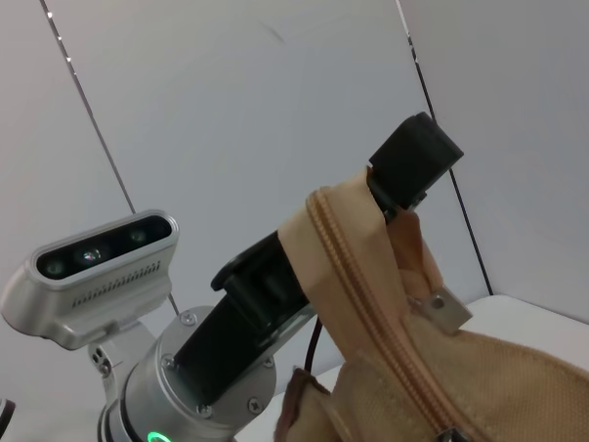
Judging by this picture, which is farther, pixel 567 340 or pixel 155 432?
pixel 567 340

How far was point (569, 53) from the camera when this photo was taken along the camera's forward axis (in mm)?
577

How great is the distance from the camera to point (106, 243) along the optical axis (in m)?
0.259

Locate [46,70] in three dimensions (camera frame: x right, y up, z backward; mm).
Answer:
(-277, 168, -668)

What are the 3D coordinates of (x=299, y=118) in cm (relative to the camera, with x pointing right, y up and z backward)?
(0.6, 12.9, -74.8)

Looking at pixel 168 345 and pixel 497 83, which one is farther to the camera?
pixel 497 83

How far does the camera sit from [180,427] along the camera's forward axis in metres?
0.220

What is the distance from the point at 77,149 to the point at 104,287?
474mm

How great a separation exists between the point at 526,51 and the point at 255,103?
312 mm

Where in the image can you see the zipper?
[387,352]

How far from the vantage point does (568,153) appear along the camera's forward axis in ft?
2.044

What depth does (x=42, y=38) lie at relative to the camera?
26.11 inches

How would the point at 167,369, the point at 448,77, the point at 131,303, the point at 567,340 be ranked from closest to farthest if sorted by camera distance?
1. the point at 167,369
2. the point at 131,303
3. the point at 567,340
4. the point at 448,77

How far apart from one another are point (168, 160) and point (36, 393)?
12.41 inches

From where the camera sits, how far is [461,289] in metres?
0.831

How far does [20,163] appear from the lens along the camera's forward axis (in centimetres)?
67.2

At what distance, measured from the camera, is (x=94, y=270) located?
24.7 cm

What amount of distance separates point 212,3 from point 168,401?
589 mm
